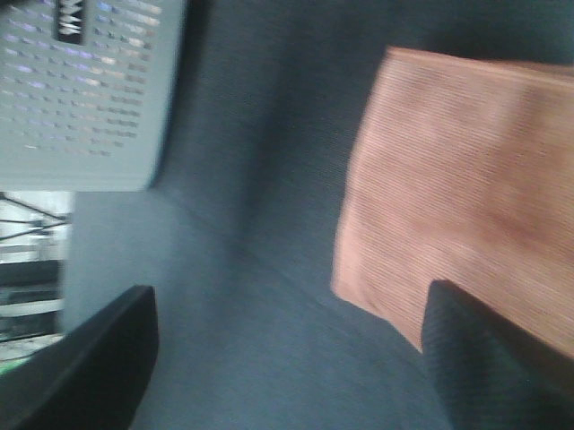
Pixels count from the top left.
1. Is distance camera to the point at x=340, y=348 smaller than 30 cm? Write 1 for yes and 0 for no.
1
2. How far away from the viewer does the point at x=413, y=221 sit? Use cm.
about 19.6 cm
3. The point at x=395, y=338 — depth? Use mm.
about 229 mm
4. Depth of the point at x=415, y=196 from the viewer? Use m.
about 0.196 m
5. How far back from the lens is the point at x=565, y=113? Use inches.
about 6.2 in
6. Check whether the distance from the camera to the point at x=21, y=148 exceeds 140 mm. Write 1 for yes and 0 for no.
1
